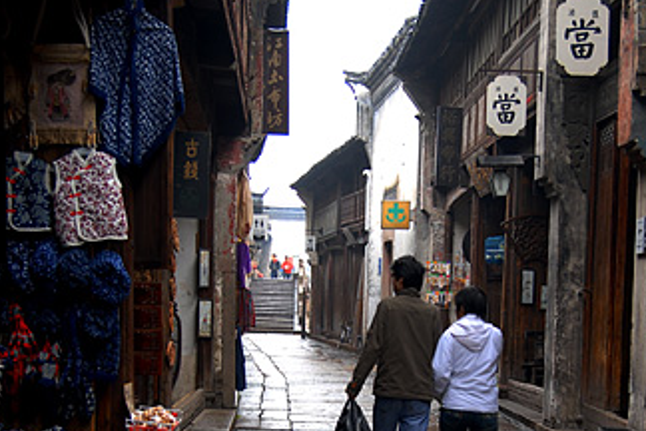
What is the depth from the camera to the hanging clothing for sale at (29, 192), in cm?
477.0
